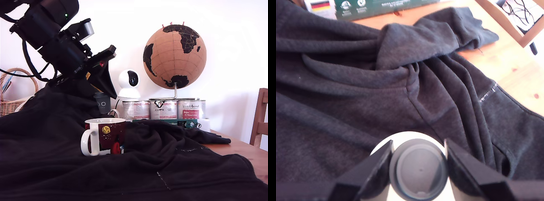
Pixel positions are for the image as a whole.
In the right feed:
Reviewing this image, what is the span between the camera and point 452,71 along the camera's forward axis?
1.060ft

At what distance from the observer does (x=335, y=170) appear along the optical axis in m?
0.23

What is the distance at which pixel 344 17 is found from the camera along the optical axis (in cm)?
35.7

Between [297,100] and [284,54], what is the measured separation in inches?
2.90

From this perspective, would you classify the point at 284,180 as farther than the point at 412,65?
No

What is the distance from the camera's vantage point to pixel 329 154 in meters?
0.23

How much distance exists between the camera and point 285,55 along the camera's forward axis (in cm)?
27.4

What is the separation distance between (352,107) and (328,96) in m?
0.04

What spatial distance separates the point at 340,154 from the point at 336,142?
0.054ft

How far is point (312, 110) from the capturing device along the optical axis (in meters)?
0.25

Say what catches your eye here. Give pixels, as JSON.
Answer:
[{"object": "capsule", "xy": [419, 170]}]

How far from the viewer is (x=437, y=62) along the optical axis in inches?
12.19

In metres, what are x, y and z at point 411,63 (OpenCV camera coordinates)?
(0.003, -0.055, 0.282)

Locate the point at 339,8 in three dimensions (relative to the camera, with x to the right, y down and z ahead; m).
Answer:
(-0.123, -0.162, 0.340)

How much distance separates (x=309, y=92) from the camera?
0.26 m

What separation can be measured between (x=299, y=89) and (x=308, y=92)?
0.01m
